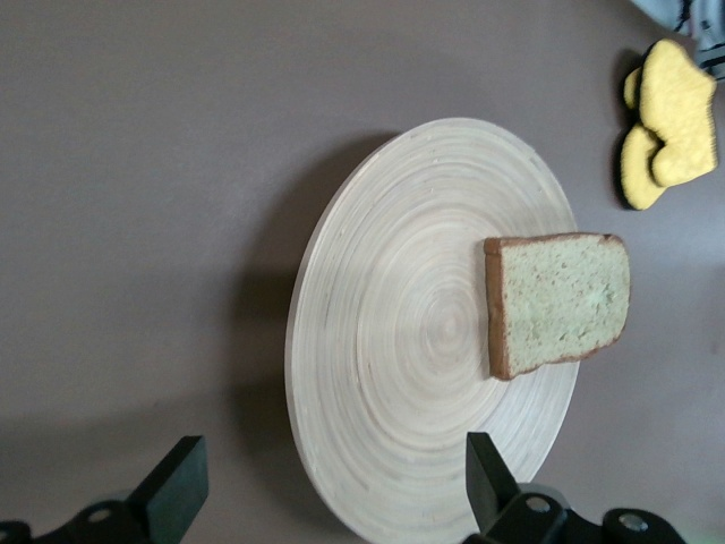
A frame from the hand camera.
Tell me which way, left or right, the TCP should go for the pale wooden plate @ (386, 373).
Right
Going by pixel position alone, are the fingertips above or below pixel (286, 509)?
Above
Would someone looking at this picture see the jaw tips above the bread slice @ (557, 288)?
No
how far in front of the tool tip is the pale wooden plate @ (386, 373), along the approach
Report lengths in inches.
5 in
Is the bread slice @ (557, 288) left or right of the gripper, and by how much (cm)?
17 cm right
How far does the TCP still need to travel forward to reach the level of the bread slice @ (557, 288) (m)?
0.21 m
